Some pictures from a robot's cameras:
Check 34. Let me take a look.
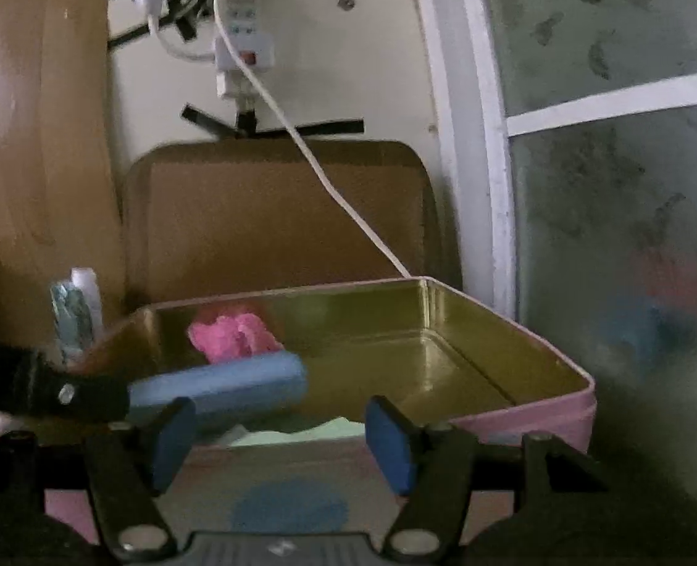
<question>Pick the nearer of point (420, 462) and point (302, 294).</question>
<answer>point (420, 462)</answer>
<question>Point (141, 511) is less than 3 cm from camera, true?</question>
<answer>no</answer>
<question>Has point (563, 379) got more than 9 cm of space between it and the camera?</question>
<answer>yes</answer>
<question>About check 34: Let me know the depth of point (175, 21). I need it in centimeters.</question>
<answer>47</answer>
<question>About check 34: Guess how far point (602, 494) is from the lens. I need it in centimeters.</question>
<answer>7</answer>
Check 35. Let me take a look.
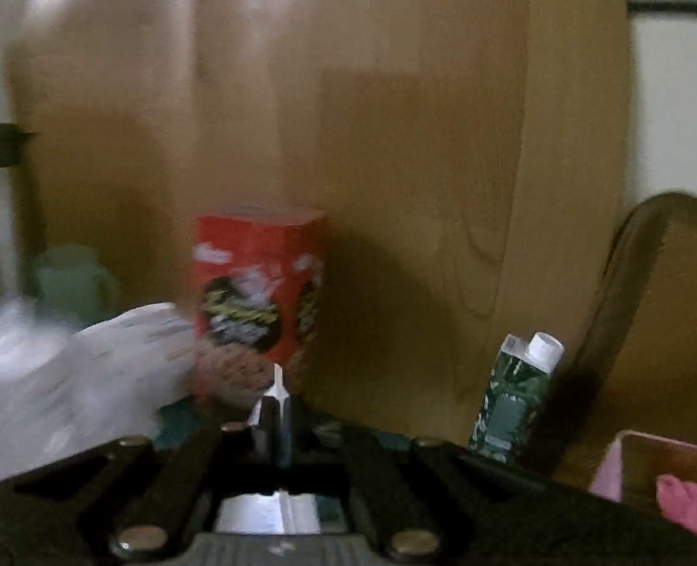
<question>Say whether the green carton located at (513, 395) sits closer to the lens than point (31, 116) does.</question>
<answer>yes</answer>
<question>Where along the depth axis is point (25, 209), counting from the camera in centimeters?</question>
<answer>45</answer>
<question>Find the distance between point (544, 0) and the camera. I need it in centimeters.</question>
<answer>29</answer>
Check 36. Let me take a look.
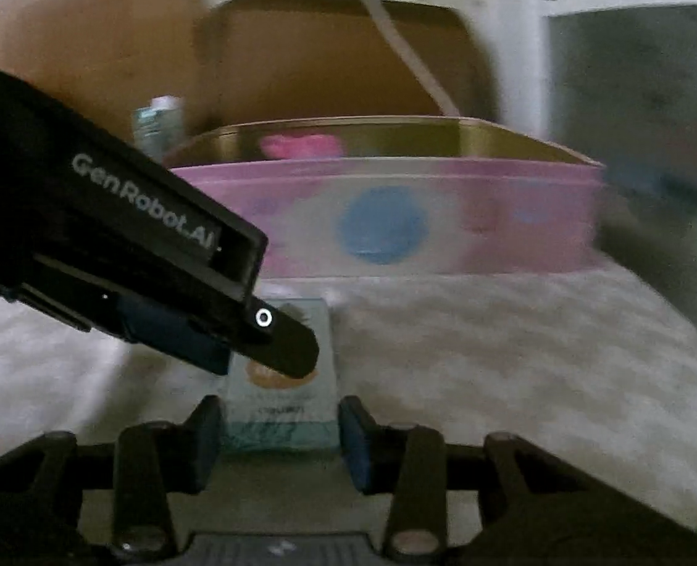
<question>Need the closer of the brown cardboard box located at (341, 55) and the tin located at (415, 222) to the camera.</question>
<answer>tin</answer>
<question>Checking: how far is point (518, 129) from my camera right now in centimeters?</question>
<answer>59</answer>
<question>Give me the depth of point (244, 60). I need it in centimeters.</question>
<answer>52</answer>
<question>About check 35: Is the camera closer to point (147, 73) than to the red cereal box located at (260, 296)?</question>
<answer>no</answer>
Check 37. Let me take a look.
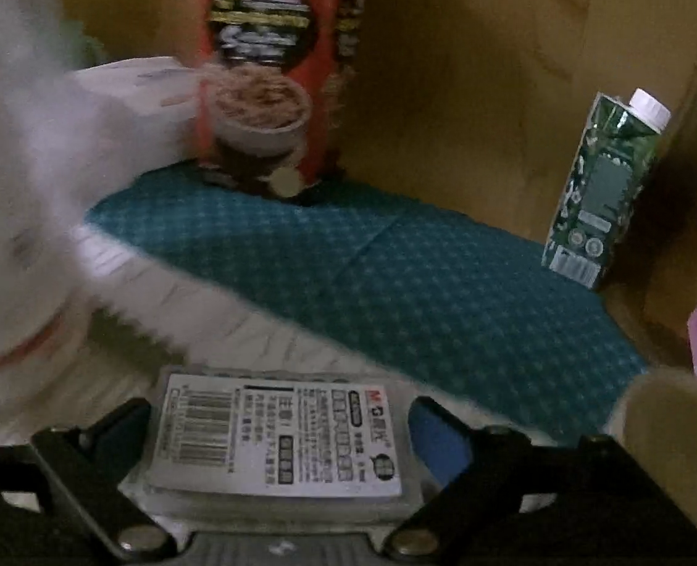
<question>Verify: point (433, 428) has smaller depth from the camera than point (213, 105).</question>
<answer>yes</answer>
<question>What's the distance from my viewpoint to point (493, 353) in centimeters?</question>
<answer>19</answer>
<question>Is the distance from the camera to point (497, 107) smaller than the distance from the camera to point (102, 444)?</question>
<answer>no</answer>
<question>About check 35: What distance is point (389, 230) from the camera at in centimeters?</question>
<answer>40</answer>
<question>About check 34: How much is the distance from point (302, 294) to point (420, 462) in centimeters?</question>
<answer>37</answer>
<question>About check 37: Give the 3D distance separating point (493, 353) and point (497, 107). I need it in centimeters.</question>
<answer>21</answer>
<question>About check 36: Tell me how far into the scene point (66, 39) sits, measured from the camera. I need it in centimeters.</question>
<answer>47</answer>
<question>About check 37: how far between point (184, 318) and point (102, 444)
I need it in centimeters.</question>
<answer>10</answer>
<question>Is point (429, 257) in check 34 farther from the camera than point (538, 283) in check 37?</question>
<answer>yes</answer>
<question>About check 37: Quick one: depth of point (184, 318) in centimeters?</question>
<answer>18</answer>
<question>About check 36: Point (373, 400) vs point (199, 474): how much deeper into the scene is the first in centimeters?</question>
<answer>8</answer>
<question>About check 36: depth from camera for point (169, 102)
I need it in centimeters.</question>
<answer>50</answer>
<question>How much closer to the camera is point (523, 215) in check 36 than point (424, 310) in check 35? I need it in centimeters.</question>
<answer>15</answer>
